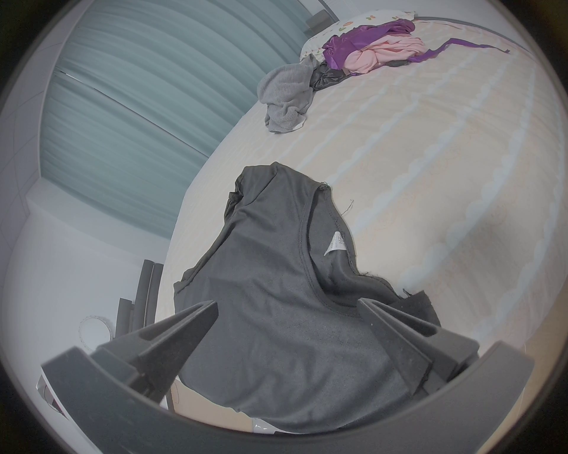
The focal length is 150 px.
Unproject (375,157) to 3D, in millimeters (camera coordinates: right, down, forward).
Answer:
(117, -88, 168)

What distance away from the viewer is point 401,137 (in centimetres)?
14.8

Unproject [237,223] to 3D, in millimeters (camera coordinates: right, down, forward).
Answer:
(-95, -6, 312)

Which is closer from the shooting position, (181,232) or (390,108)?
(390,108)

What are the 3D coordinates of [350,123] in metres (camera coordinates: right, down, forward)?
(0.114, -0.174, 0.216)

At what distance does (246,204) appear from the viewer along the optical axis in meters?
0.31

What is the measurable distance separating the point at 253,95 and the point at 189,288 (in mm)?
1555

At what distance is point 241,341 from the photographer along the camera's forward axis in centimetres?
19.1

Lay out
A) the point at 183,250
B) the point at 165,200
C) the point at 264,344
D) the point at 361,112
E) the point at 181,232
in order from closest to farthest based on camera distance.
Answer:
1. the point at 264,344
2. the point at 361,112
3. the point at 183,250
4. the point at 181,232
5. the point at 165,200

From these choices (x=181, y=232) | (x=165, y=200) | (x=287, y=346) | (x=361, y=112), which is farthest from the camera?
(x=165, y=200)

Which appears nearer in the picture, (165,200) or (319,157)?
(319,157)

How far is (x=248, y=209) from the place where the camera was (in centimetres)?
29.8

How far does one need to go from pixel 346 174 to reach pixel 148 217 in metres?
2.66

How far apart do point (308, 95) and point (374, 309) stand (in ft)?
1.60

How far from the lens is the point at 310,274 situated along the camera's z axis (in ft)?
0.54

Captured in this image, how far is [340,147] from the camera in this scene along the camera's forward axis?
0.699ft

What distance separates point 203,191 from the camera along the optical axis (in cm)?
72.8

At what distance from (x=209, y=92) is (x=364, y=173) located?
1575mm

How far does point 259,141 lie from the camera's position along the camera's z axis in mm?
450

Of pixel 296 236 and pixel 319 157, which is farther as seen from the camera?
pixel 319 157

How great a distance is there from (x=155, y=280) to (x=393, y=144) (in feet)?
8.43

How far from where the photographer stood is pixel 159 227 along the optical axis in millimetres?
2010

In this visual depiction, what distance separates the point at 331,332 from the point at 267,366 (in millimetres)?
98
